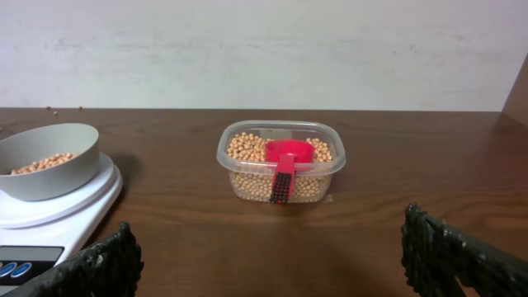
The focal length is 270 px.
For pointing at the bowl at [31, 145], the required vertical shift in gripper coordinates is down.
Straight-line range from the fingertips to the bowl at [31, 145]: 0.393 metres.
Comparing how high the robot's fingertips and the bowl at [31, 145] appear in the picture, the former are lower.
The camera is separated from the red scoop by 0.325 metres.
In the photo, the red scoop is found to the right of the gripper.
